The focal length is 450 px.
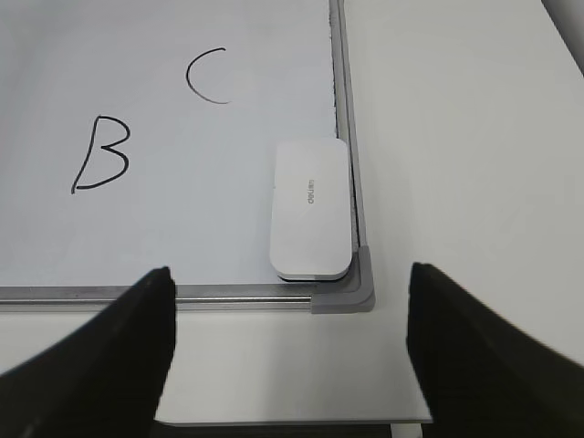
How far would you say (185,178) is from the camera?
0.402 m

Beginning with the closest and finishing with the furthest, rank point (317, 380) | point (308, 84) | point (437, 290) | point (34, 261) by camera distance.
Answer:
point (437, 290) < point (317, 380) < point (34, 261) < point (308, 84)

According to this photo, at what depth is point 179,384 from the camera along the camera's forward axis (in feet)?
0.996

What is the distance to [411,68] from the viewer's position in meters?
0.477

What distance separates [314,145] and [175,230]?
136 mm

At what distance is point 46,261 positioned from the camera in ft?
1.184

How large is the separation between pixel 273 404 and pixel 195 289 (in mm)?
101

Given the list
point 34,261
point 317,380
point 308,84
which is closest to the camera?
point 317,380

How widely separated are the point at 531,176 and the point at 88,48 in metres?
0.487

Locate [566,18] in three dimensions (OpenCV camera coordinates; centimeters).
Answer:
(31.9, -21.6, 52.9)

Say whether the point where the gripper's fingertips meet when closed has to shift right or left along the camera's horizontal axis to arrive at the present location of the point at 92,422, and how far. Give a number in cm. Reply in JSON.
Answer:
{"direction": "left", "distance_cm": 3.1}

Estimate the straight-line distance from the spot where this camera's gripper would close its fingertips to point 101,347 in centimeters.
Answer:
5.3

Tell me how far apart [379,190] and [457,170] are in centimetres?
7.2

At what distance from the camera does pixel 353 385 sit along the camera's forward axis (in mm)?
296

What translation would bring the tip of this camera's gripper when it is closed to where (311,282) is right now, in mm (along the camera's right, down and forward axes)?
(14, 33, 207)

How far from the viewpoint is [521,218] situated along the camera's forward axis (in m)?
0.362

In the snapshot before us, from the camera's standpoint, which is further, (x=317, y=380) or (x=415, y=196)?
(x=415, y=196)

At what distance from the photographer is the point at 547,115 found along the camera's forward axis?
425 millimetres

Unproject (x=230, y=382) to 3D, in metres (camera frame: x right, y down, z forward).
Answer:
(-0.043, 0.121, 0.302)

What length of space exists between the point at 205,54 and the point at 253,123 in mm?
127

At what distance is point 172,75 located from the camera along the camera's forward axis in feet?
1.597

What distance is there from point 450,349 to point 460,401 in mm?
10

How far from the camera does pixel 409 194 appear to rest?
38.3cm

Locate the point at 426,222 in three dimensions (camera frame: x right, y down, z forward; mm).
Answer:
(108, 16, 365)

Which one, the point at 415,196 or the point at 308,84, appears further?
the point at 308,84

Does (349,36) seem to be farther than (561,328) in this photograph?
Yes

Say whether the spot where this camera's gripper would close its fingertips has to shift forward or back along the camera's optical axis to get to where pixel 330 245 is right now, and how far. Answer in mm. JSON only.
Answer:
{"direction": "forward", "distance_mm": 200}
